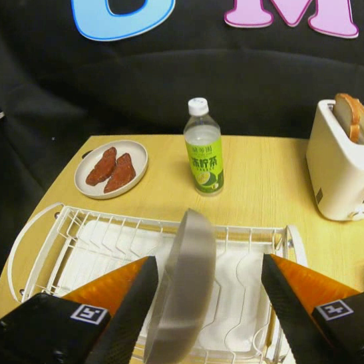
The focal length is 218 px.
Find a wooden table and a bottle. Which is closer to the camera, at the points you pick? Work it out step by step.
Wooden table: at (272, 190), depth ≈ 42.8 cm
Bottle: at (203, 147), depth ≈ 33.1 cm
Compare the depths: 33.1 < 42.8
Answer: bottle
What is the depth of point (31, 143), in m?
0.612
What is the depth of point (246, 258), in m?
0.318
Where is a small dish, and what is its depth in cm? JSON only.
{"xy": [113, 169], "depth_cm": 48.3}
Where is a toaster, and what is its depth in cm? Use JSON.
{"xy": [353, 167], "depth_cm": 25.7}
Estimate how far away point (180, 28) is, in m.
0.390
